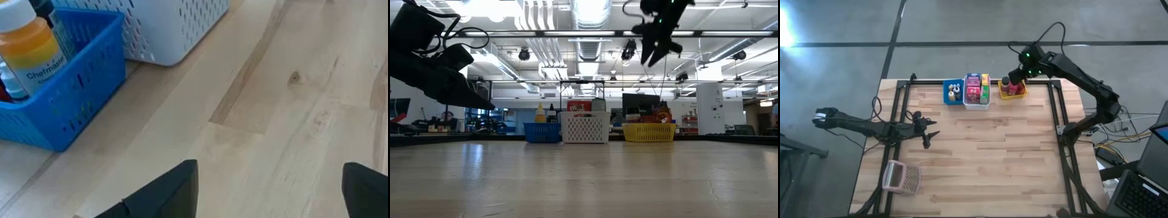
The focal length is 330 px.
which one is more distant pixel 51,12 or pixel 234,150
=> pixel 51,12
which one is more distant pixel 162,199 or the blue bin located at 65,109
=> the blue bin located at 65,109
Tell me how far it is between the blue bin located at 65,109 and the bottles located at 14,27. Use centimeters.
=> 5.7 centimetres
What's the camera depth reading for the bottles located at 14,27 (centimeters)?
=> 21.6 centimetres
How far is pixel 297,125 from me, looking through this camera (centimeters)?
=> 22.6 centimetres
i need the depth for pixel 44,190
Use centimeters.
=> 22.7 centimetres
What's the z-distance of pixel 285,100 from the camera (centimeters)?
=> 24.7 centimetres
